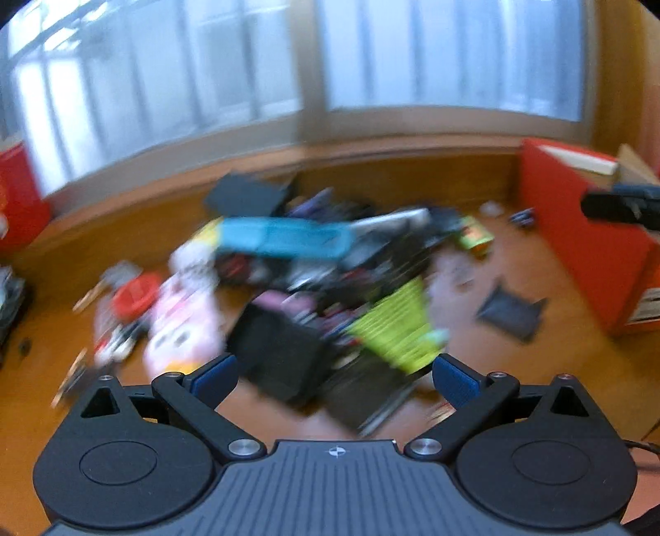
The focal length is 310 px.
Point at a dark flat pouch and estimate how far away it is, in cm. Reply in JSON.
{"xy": [512, 311], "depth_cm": 27.5}
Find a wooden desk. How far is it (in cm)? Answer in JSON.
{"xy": [536, 371], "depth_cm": 22.5}
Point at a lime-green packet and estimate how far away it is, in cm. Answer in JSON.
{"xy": [396, 330], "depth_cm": 23.2}
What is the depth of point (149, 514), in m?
0.04
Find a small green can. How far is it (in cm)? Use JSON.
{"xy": [474, 237], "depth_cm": 36.4}
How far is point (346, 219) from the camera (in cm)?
37.0
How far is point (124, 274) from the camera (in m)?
0.38
